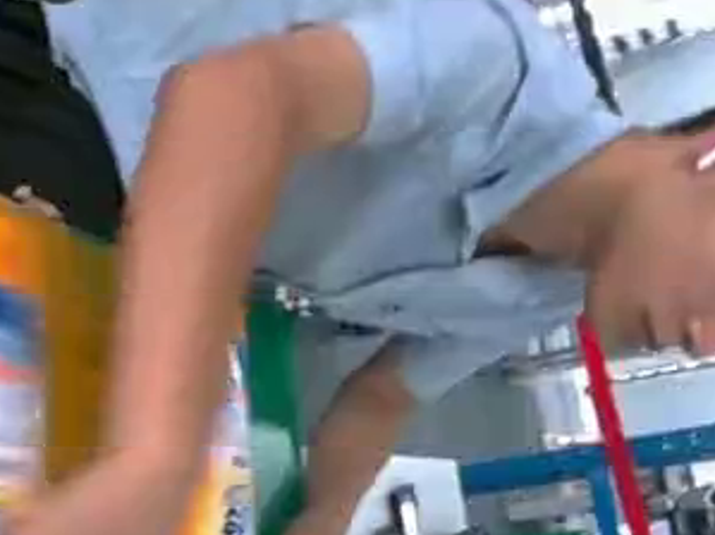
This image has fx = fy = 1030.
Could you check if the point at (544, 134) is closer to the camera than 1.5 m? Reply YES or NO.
YES

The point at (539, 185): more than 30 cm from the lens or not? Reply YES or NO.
YES

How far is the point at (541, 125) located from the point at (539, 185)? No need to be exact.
4 cm

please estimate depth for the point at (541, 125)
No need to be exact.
65 cm

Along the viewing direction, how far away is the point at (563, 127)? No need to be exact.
66 cm

